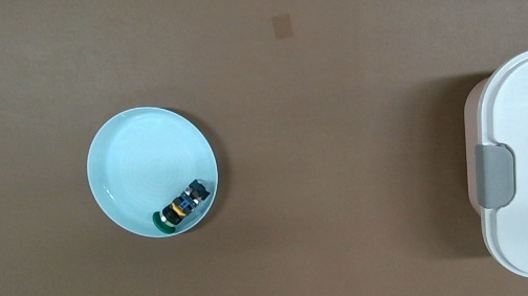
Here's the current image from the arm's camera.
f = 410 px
What's the minimum gripper opening that fits around the blue plate? Tell me briefly. Answer: The estimated width of the blue plate is 18.8 centimetres.
If I'm looking through this camera, how far away is the blue plate? Tell me briefly. Answer: In camera coordinates, the blue plate has a depth of 57.3 centimetres.
